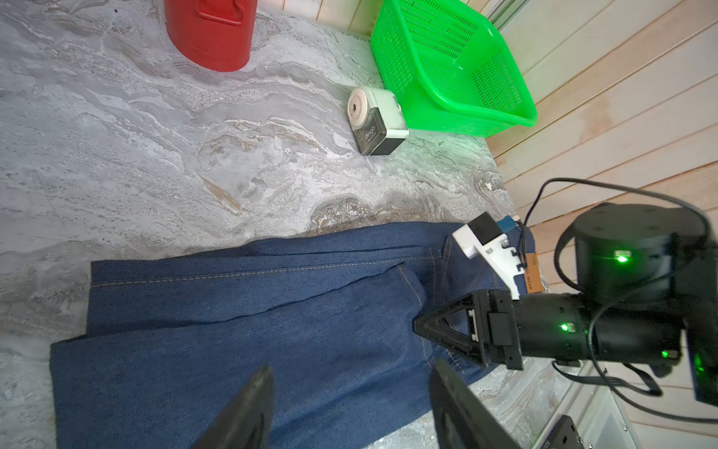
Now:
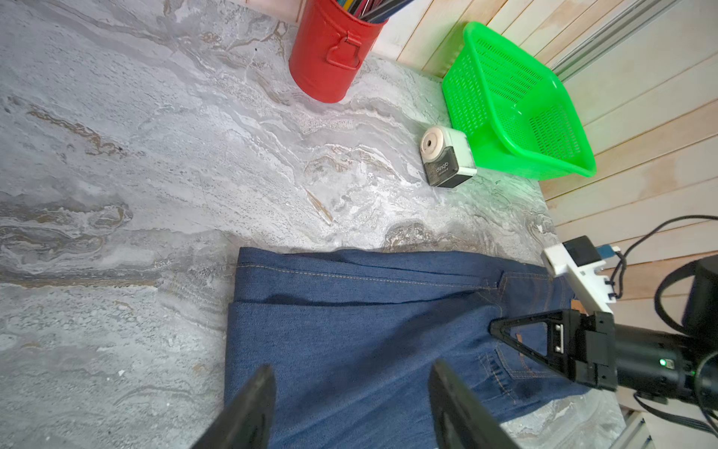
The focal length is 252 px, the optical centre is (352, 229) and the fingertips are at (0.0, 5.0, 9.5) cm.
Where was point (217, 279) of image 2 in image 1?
[77, 303]
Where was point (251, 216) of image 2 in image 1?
[124, 218]
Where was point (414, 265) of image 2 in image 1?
[343, 245]
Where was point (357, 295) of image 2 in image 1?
[274, 291]
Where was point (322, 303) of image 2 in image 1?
[227, 308]
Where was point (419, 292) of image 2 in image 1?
[350, 274]
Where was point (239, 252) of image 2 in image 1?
[91, 268]
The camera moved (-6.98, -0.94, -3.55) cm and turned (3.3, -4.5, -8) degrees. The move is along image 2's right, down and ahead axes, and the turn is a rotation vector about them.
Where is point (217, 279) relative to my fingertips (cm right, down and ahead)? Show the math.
In image 1: (77, 303)
Lens distortion: small
Without the rotation = (77, 303) rotated by (-3.3, 4.5, 8) degrees = (106, 277)
Parallax in x = 106 − 217 = -111 px
Pixels from centre = 106 − 352 = -246 px
Depth = (focal length × move right − pixels from centre × move ahead) ÷ parallax = (252 × (-6.98) − (-246) × (-3.55)) ÷ (-111) = (-1758.96 − 873.3) ÷ (-111) = -2632.26 ÷ (-111) = 23.7 cm
Right of the camera ≈ -12.7 cm
Down from the camera ≈ 4.4 cm
Offset = (right, down, depth) − fingertips = (-12.7, 4.4, 23.7) − (0.0, 5.0, 9.5) = (-12.7, -0.6, 14.2) cm
Between the fingers? no
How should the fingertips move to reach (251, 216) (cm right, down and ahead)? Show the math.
In image 1: (124, 218)
Lens distortion: small
Without the rotation = (124, 218) rotated by (-3.3, 4.5, 8) degrees = (161, 205)
Parallax in x = 161 − 251 = -90 px
Pixels from centre = 161 − 352 = -191 px
Depth = (focal length × move right − pixels from centre × move ahead) ÷ parallax = (252 × (-6.98) − (-191) × (-3.55)) ÷ (-90) = (-1758.96 − 678.05) ÷ (-90) = -2437.01 ÷ (-90) = 27.1 cm
Right of the camera = (x − centre x) × depth ÷ focal length = (251 − 352) × 27.1 ÷ 252 = -10.9 cm
Down from the camera = (y − centre y) × depth ÷ focal length = (216 − 229) × 27.1 ÷ 252 = -1.4 cm
Offset = (right, down, depth) − fingertips = (-10.9, -1.4, 27.1) − (0.0, 5.0, 9.5) = (-10.9, -6.4, 17.6) cm
Between the fingers? no
